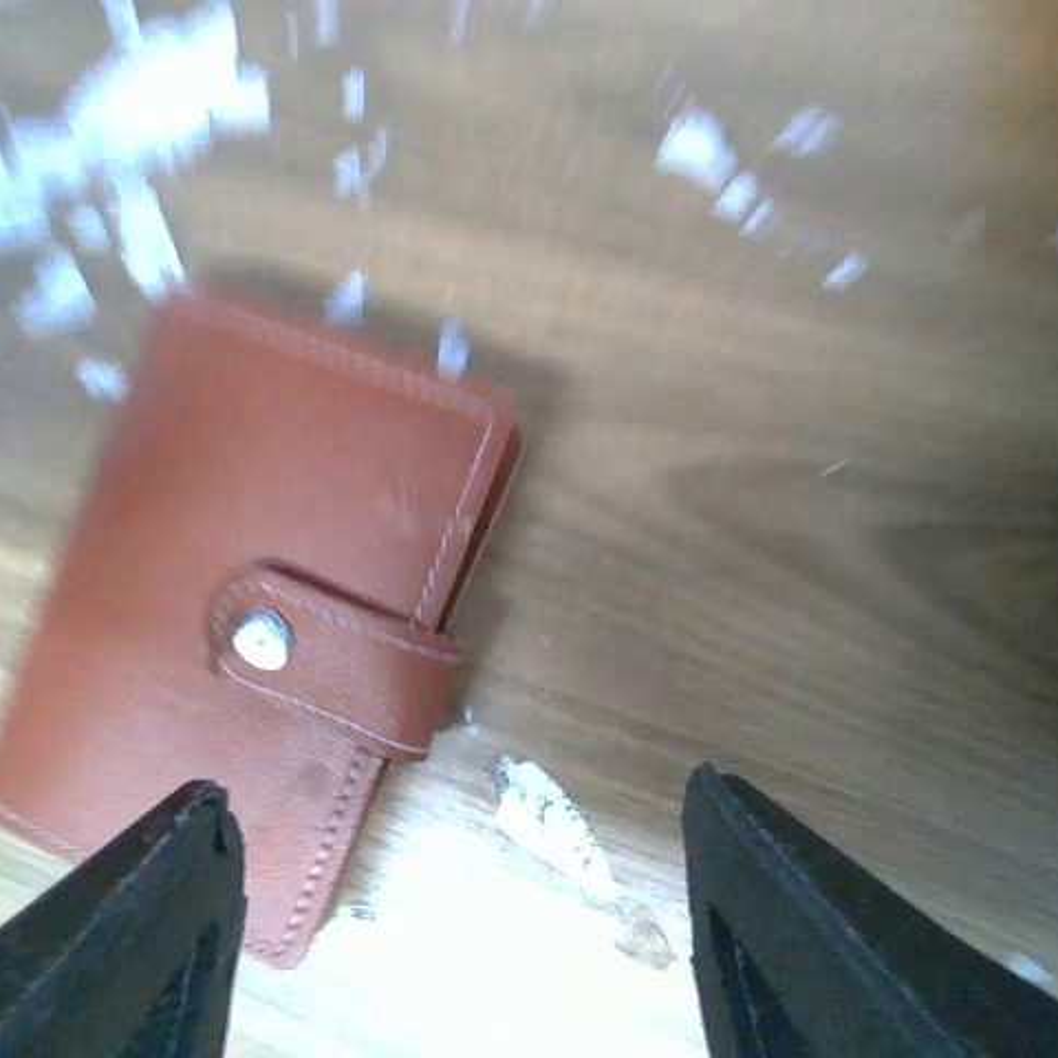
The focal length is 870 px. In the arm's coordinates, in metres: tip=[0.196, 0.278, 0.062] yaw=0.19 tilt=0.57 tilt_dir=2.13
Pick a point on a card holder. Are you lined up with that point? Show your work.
Card holder: at (292, 505)
Spot straight below the gripper: (540, 738)
Error right in the picture ≈ -0.040 m
Error up in the picture ≈ 0.041 m
Picture right, in the arm's axes = (cos(yaw), sin(yaw)) = (cos(0.19), sin(0.19)) = (0.982, 0.189)
Picture up, in the arm's axes = (-sin(yaw), cos(yaw)) = (-0.189, 0.982)
Move = error right × picture right + error up × picture up = -0.040 × (0.982, 0.189) + 0.041 × (-0.189, 0.982) = (-0.047, 0.033) m
New position = tip + move = (0.196, 0.278) + (-0.047, 0.033) = (0.149, 0.311) m
Length of the move = √((-0.047)² + 0.033²) = 0.057 m
Lined up (within 0.02 m)? 0.057 ≥ 0.02, so no
